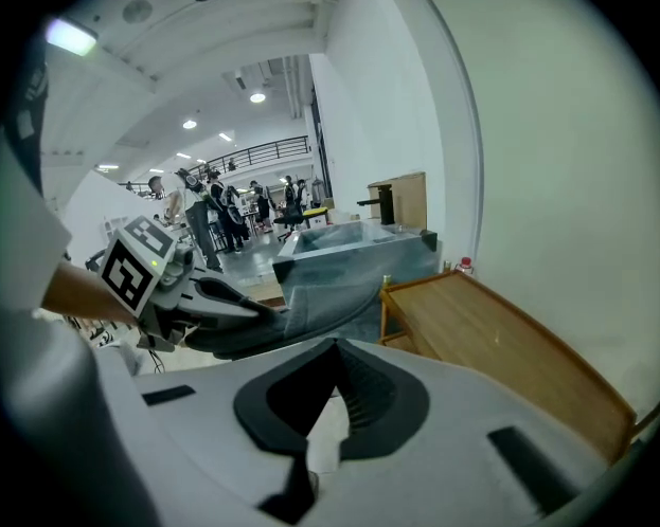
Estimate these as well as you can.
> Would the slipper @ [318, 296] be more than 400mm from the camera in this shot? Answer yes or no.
No.
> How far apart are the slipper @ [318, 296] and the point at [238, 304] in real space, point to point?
109mm.
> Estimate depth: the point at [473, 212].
427mm.
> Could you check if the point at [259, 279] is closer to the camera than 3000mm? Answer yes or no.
Yes.
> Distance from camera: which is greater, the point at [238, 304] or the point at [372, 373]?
The point at [238, 304].
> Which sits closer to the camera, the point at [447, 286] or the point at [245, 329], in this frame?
The point at [245, 329].
